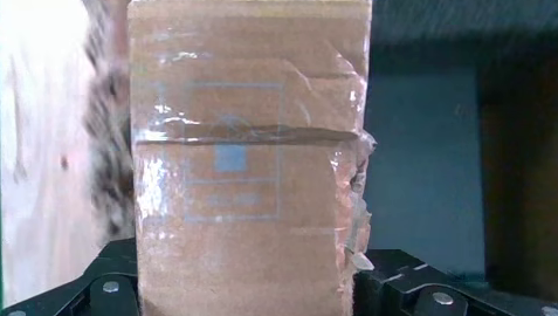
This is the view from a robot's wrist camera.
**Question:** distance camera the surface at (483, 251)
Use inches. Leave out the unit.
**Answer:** 19.4

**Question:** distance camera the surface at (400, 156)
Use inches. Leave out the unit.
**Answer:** 19.7

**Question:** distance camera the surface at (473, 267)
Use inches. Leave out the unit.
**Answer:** 19.2

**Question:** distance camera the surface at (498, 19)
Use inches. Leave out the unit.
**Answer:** 15.5

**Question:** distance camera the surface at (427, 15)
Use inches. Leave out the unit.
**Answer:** 15.5

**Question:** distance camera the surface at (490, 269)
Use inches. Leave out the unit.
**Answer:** 19.4

